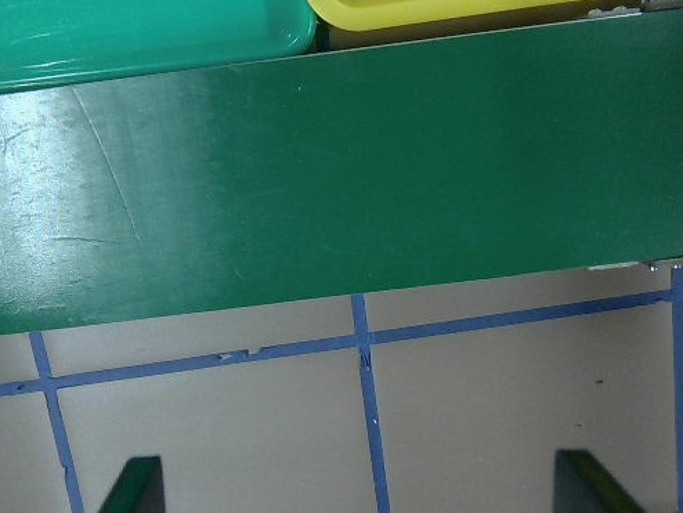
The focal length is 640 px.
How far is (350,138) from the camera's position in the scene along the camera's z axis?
1.262 ft

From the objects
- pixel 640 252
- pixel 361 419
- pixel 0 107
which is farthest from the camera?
pixel 361 419

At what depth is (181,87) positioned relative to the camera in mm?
374

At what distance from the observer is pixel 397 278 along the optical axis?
40.4 centimetres

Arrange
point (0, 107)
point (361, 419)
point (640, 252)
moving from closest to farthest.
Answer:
point (0, 107), point (640, 252), point (361, 419)

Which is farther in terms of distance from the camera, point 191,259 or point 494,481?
point 494,481

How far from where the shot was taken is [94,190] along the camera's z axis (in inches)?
15.14

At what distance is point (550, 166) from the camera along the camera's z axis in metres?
0.393

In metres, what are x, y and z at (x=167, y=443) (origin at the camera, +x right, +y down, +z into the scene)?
(-0.137, 0.147, 0.504)

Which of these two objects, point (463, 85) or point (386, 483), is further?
point (386, 483)

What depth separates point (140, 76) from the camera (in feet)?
1.225

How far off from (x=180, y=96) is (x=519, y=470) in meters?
0.384

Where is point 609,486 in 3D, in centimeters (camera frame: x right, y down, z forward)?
(5.2, 4.5, 13.0)

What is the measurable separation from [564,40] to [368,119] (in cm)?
12.2

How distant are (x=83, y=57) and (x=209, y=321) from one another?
208mm

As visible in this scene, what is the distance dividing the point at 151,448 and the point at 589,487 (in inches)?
17.18

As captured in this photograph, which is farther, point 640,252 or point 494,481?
point 494,481

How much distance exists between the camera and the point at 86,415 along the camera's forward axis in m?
0.496

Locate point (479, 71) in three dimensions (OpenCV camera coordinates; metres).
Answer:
(0.081, -0.109, 0.379)

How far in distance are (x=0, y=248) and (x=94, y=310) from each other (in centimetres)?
6.9

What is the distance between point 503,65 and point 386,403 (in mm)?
265

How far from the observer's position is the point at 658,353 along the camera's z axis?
0.505 m

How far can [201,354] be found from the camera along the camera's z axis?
0.488m
